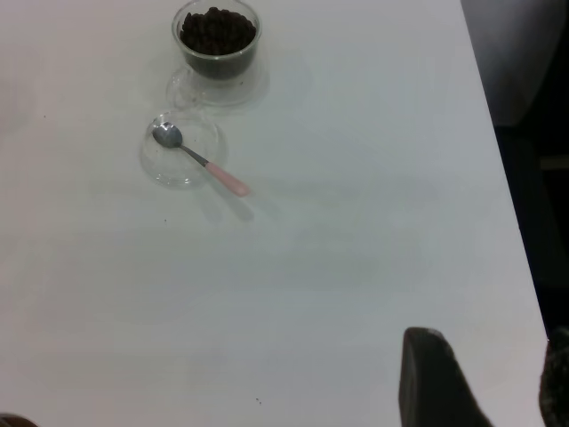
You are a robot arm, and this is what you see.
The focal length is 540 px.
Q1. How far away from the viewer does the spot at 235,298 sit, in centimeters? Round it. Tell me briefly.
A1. The spot at 235,298 appears at a camera distance of 48 centimeters.

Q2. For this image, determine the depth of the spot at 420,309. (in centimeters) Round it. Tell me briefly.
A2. The depth of the spot at 420,309 is 48 centimeters.

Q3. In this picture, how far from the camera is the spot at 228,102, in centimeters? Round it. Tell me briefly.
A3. The range from the camera to the spot at 228,102 is 58 centimeters.

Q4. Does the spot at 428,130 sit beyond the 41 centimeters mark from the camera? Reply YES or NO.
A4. YES

